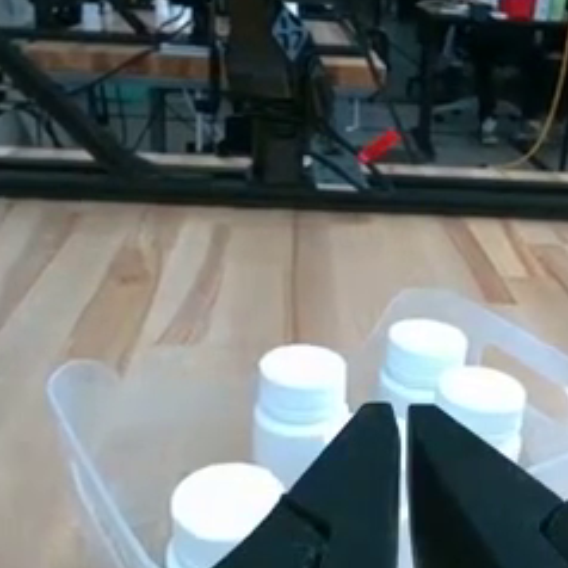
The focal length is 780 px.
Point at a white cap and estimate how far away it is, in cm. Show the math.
Location: (478, 392)
Edge pixels: (437, 387), (520, 415)
Apparent size = sqrt((520 - 437)**2 + (415 - 387)**2) = 88 px
Actual size ~ 3.4 cm
Distance from the camera = focal length * actual size / apparent size = 780 * 3.4 / 88 = 30.1 cm
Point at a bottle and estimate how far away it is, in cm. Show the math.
Location: (223, 497)
Edge pixels: (165, 557), (256, 466)
Apparent size = sqrt((256 - 165)**2 + (557 - 466)**2) = 129 px
Actual size ~ 3.9 cm
Distance from the camera = focal length * actual size / apparent size = 780 * 3.9 / 129 = 23.6 cm
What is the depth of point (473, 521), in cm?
7.3
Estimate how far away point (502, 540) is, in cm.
6.9
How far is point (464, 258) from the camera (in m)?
0.661
